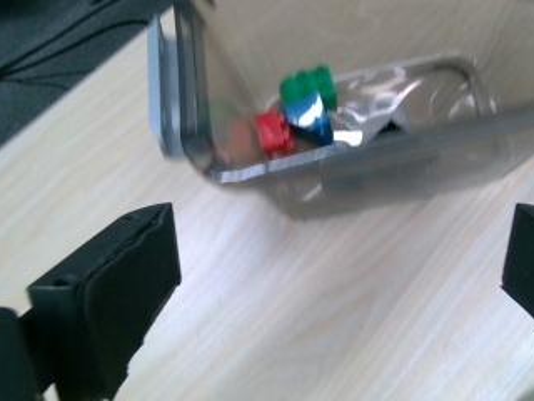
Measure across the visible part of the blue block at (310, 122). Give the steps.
Actual size ≈ 2.9 cm
Opposite edges: (294, 129), (328, 116)
Apparent size = √((328 - 294)² + (129 - 116)²) = 36 px
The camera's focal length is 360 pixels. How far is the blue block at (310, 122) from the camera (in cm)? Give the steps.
Depth = focal length × actual size / apparent size = 360 × 2.9 / 36 = 29.0 cm
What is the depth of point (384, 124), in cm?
30.8
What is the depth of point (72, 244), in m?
0.314
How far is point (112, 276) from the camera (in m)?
0.066
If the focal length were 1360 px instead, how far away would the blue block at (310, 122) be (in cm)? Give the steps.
Depth = focal length × actual size / apparent size = 1360 × 2.9 / 36 = 109.6 cm
